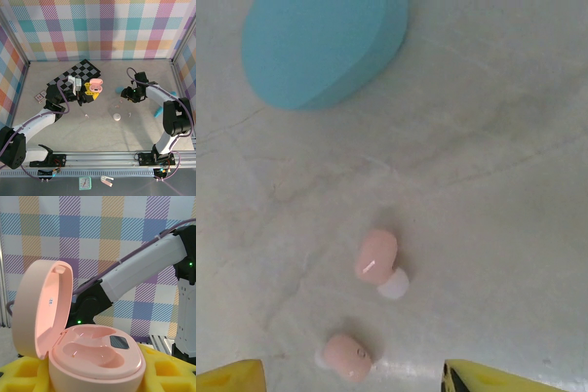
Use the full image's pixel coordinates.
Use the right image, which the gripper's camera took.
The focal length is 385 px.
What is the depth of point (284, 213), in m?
0.175
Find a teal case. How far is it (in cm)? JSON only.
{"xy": [321, 39], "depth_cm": 11.9}
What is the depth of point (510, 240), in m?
0.127
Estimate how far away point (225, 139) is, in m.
0.183
